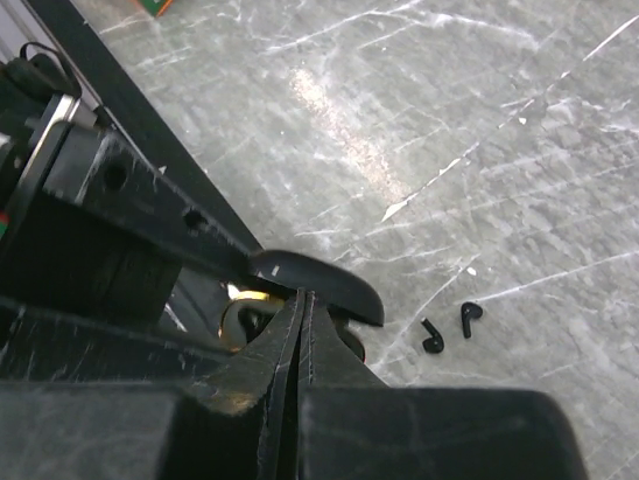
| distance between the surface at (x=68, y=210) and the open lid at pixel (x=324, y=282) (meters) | 0.083 |
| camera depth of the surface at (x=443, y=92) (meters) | 0.421 |
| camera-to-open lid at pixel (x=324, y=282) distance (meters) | 0.162 |
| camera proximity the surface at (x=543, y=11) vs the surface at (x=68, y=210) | surface at (x=68, y=210) |
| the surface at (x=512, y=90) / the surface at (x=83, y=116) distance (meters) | 0.387 |
